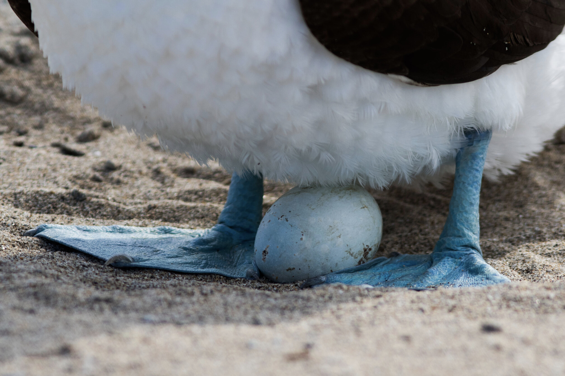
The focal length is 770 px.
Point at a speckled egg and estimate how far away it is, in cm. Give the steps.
Pixel: (317, 232)
Opposite edges: (255, 253), (380, 212)
Apparent size = √((380 - 255)² + (253 - 212)²) = 132 px
Actual size ≈ 6.0 cm
Depth = focal length · actual size / apparent size = 770 · 6.0 / 132 = 35.0 cm
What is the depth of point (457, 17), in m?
0.303
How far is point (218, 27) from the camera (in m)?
0.289
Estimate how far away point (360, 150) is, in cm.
32.7
